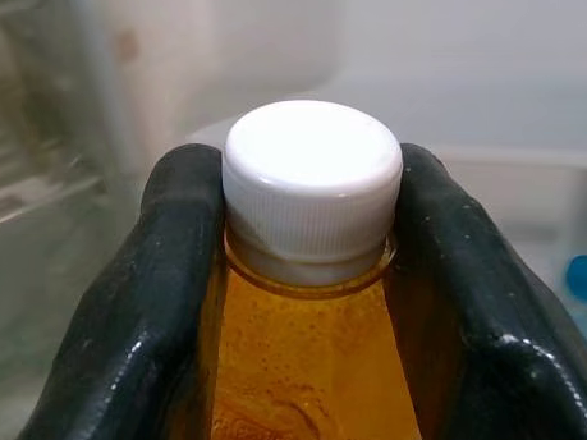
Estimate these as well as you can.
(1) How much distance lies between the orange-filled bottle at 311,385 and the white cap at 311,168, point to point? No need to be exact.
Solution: 40 millimeters
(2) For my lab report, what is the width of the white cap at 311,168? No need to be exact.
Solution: 25 millimeters
